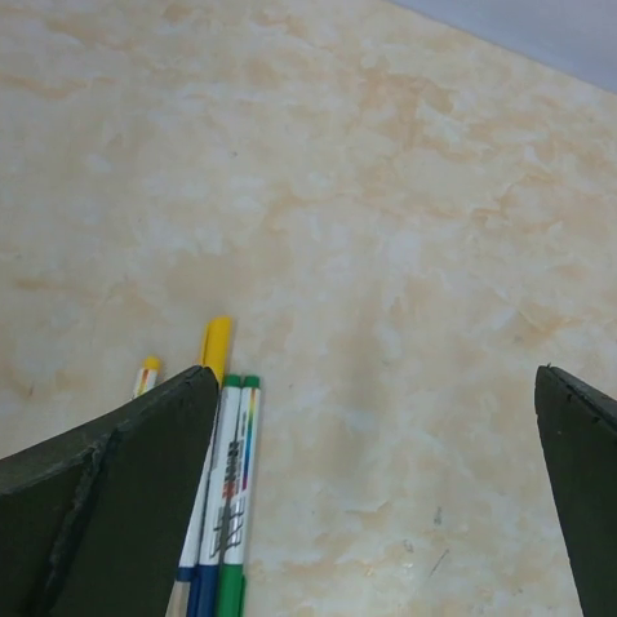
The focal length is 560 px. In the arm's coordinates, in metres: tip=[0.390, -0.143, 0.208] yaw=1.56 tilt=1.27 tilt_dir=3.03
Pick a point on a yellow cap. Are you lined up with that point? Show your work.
Yellow cap: pixel (218, 343)
Spot straight below the gripper: (271, 460)
Error right in the picture ≈ -0.036 m
Error up in the picture ≈ 0.064 m
Picture right, in the arm's axes = (cos(yaw), sin(yaw)) = (cos(1.56), sin(1.56)) = (0.011, 1.000)
Picture up, in the arm's axes = (-sin(yaw), cos(yaw)) = (-1.000, 0.011)
Move = error right × picture right + error up × picture up = -0.036 × (0.011, 1.000) + 0.064 × (-1.000, 0.011) = (-0.064, -0.035) m
New position = tip + move = (0.390, -0.143) + (-0.064, -0.035) = (0.326, -0.178) m
Distance to move = √((-0.064)² + (-0.035)²) = 0.073 m
Lined up (within 0.02 m)? 0.073 ≥ 0.02, so no
